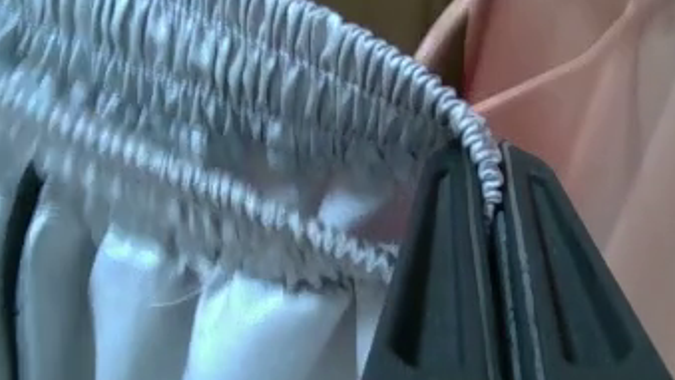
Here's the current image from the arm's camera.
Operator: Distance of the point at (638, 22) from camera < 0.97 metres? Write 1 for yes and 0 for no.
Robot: 1
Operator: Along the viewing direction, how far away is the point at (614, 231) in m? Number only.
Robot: 0.532
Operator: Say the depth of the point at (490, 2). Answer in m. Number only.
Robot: 0.559
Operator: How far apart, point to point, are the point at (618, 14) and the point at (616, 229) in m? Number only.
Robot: 0.181
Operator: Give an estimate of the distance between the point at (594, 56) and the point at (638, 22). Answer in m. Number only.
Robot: 0.045
